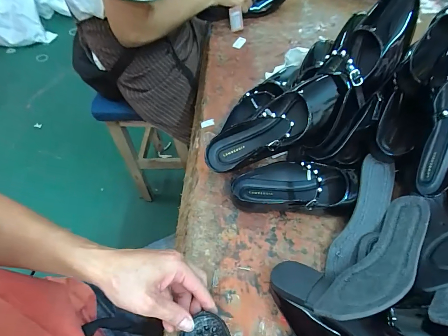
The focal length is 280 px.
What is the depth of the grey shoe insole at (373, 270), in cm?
34.5
